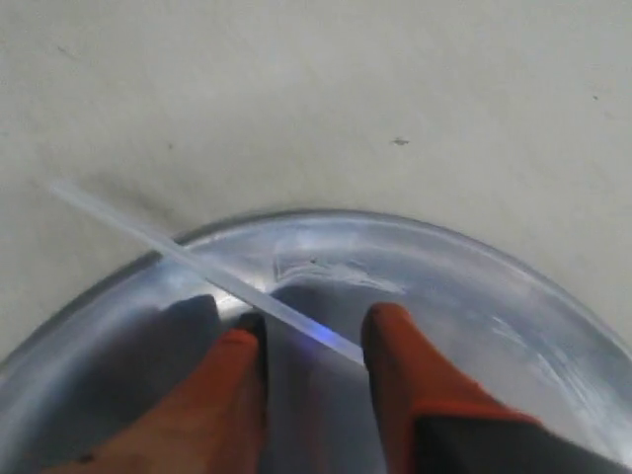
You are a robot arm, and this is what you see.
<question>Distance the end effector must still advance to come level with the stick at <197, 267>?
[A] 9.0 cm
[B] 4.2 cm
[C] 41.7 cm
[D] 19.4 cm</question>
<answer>B</answer>
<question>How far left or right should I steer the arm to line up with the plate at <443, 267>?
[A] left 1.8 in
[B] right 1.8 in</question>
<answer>B</answer>
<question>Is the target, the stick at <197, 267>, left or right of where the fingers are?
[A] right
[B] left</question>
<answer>B</answer>
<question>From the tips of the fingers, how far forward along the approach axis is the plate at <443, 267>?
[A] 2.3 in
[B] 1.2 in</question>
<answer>A</answer>
